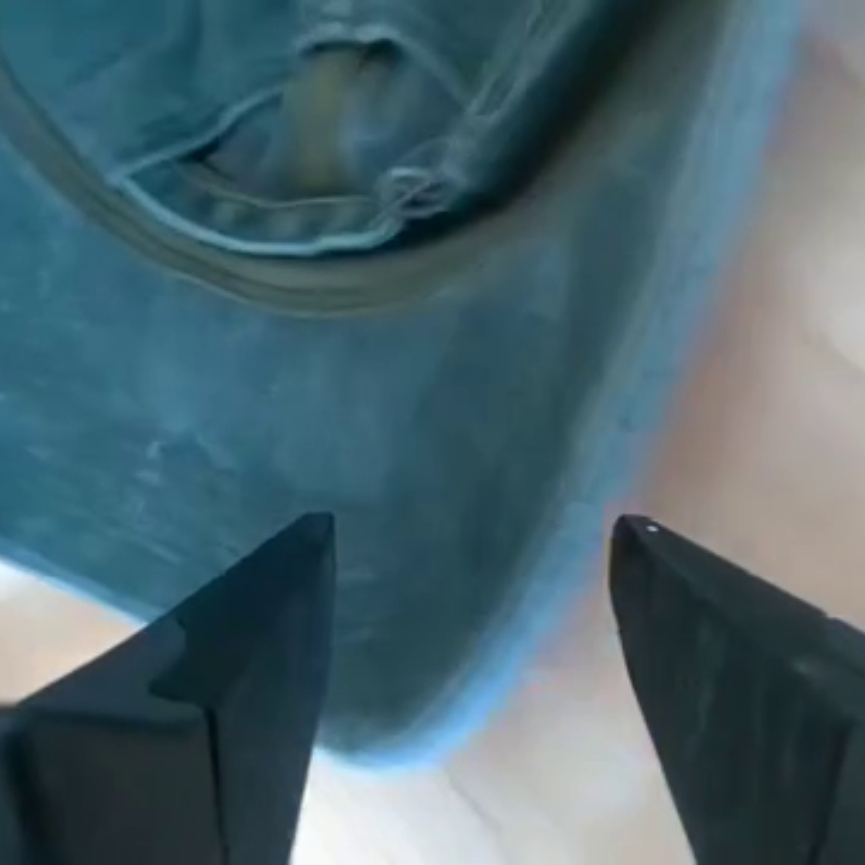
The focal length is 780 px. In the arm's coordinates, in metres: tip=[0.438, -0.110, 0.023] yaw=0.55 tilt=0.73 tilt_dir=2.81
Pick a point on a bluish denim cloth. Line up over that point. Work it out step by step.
Bluish denim cloth: pixel (109, 416)
Where the gripper would land: (525, 566)
Error right in the image: about -0.080 m
Error up in the image: about 0.029 m
Image right, in the arm's axes = (cos(yaw), sin(yaw)) = (cos(0.55), sin(0.55)) = (0.853, 0.523)
Image up, in the arm's axes = (-sin(yaw), cos(yaw)) = (-0.523, 0.853)
Move = error right * image right + error up * image up = -0.080 * (0.853, 0.523) + 0.029 * (-0.523, 0.853) = (-0.083, -0.017) m
Target = tip + move = (0.438, -0.110) + (-0.083, -0.017) = (0.355, -0.127) m
Length of the move = sqrt((-0.083)^2 + (-0.017)^2) = 0.085 m
Lined up before the move (within 0.02 m)? 0.085 >= 0.02, so no
